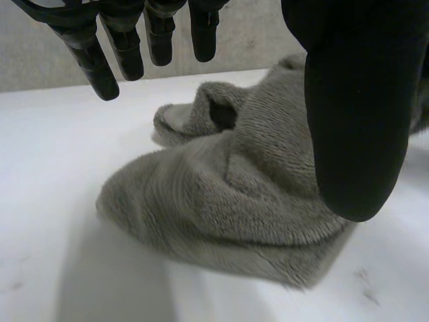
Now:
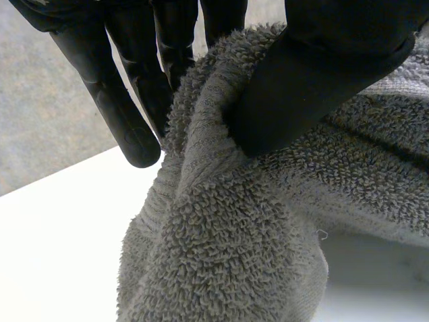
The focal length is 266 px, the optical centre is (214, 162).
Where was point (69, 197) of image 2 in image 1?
[33, 116]
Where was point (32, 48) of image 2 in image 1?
out of view
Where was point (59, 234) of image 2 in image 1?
[5, 147]
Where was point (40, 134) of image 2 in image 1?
[24, 43]
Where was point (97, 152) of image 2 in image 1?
[83, 84]
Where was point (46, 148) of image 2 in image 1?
[28, 60]
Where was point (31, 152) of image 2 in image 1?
[9, 60]
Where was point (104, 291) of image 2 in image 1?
[23, 215]
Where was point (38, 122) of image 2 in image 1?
[26, 29]
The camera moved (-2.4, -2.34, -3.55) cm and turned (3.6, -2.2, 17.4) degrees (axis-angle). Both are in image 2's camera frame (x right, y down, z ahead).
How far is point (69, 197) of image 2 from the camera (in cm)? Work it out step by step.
In image 1: (33, 116)
Lens distortion: small
Without the rotation = (33, 116) rotated by (-3.6, 2.2, -17.4) degrees = (45, 187)
Parallax in x = 45 - 69 = -24 px
Pixels from centre = 45 - 214 = -169 px
Depth = (focal length · move right - pixels from centre · move ahead) / parallax = (266 · (-2.4) - (-169) · (-3.55)) / (-24) = (-638.4 - 599.95) / (-24) = -1238.35 / (-24) = 51.6 cm
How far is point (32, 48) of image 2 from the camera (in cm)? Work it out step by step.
In image 1: out of view, so can't triangulate
Depth by eye ≈ 59.0 cm
